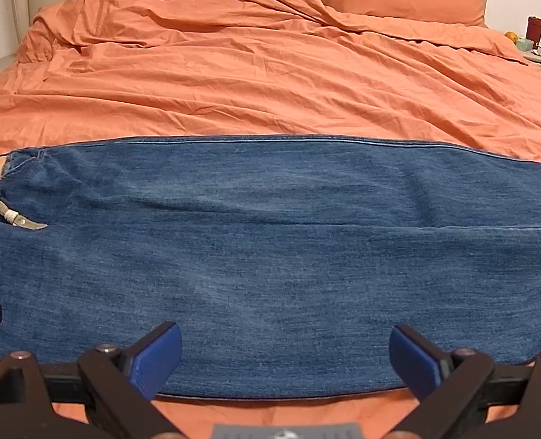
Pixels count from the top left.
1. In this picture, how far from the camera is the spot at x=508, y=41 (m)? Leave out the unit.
1.015
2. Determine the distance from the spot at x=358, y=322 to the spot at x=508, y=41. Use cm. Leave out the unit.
118.7
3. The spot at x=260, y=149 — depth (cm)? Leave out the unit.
55.7
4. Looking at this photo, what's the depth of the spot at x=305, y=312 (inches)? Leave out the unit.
13.5
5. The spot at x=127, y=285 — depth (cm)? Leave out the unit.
35.7
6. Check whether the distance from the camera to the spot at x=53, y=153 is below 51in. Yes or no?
yes
